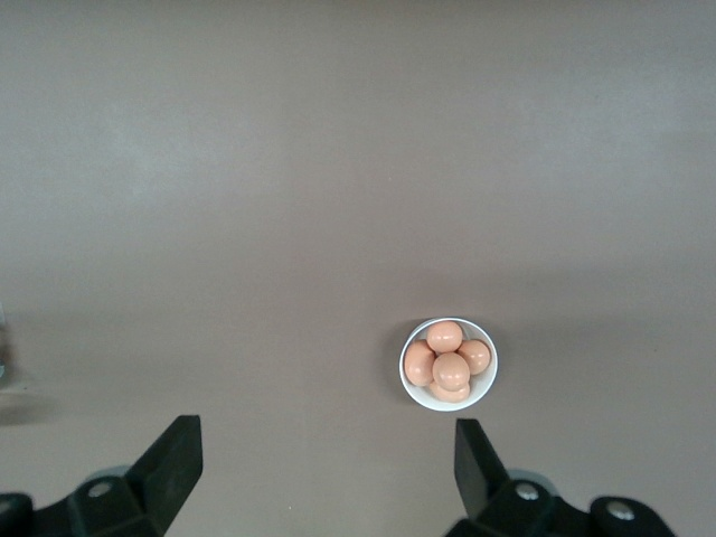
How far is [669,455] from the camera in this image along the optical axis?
1.927ft

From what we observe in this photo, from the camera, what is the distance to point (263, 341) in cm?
55.9

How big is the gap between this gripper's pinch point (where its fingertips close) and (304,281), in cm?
39.0

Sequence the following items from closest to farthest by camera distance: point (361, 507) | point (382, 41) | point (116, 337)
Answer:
1. point (382, 41)
2. point (116, 337)
3. point (361, 507)

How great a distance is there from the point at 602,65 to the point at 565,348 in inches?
13.78

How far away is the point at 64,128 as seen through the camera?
0.512m

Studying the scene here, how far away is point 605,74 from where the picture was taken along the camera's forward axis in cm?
50.9

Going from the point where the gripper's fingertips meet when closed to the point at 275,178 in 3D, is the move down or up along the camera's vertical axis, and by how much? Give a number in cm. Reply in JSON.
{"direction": "up", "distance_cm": 17.1}

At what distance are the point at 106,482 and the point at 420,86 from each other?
1.646ft

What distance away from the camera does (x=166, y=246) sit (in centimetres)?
53.7

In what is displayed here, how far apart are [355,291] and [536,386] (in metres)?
0.273

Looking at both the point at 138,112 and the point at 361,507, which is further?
the point at 361,507

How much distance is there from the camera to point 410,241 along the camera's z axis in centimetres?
53.9

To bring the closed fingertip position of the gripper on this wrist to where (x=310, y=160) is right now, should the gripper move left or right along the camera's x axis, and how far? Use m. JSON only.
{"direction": "left", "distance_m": 0.050}

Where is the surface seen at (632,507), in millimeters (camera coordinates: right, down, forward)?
(60, 53, 95)

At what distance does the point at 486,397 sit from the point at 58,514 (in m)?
0.540

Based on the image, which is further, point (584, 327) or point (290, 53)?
point (584, 327)

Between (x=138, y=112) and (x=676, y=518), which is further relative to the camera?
(x=676, y=518)

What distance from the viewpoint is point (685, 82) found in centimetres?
51.1

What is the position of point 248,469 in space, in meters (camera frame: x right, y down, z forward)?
(-0.152, 0.272, 0.587)

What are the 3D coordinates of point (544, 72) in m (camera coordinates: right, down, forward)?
(0.217, -0.234, 0.508)

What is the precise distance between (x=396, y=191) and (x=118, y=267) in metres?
0.361

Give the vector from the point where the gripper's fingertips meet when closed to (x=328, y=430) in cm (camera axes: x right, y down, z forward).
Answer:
(-3.2, 15.5, 41.5)

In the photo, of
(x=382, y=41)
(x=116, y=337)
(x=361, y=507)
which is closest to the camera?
(x=382, y=41)

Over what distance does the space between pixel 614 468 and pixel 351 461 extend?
36.2 centimetres

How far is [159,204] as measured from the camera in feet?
1.734

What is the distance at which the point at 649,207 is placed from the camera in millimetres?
535
